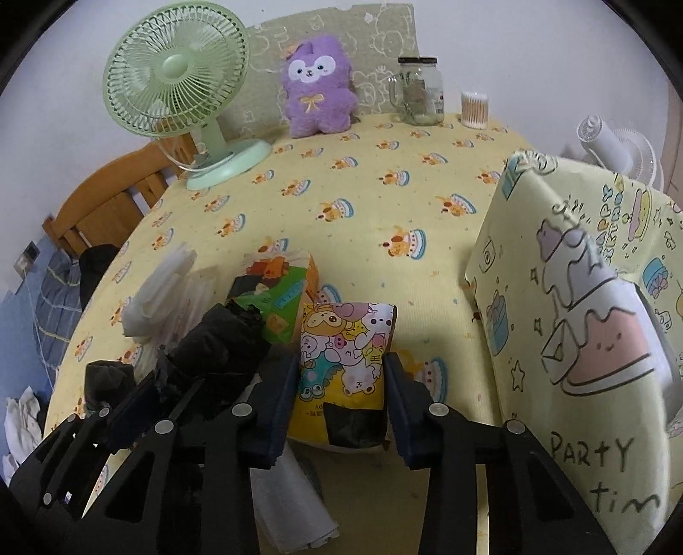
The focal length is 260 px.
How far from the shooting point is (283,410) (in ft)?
0.28

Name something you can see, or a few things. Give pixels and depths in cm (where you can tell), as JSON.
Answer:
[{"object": "cartoon-printed tissue pack", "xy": [342, 350], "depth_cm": 11.8}, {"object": "white wrapped pack", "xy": [290, 500], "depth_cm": 8.9}, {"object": "yellow party-print box", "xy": [589, 333]}, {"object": "green tissue pack", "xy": [282, 295], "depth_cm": 15.3}]

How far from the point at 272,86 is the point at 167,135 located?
0.956ft

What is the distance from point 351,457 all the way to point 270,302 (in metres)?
0.10

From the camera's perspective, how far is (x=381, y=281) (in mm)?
180

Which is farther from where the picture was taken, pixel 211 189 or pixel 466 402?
pixel 211 189

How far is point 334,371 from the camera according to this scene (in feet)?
0.36

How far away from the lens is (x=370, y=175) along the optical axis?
0.28m

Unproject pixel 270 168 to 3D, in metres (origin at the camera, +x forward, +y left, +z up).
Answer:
(0.350, 0.102, 0.186)

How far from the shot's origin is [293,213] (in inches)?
10.03

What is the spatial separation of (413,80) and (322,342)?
1.516 feet

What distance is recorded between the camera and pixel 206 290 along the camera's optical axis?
19.3 cm

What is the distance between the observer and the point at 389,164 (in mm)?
295

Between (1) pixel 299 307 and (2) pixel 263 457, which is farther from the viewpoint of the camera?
(1) pixel 299 307

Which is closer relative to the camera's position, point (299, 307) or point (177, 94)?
point (299, 307)

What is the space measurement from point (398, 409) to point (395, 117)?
0.55 m

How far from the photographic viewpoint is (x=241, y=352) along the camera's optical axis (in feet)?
0.41

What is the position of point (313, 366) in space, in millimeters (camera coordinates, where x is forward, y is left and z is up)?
(115, 12, -32)
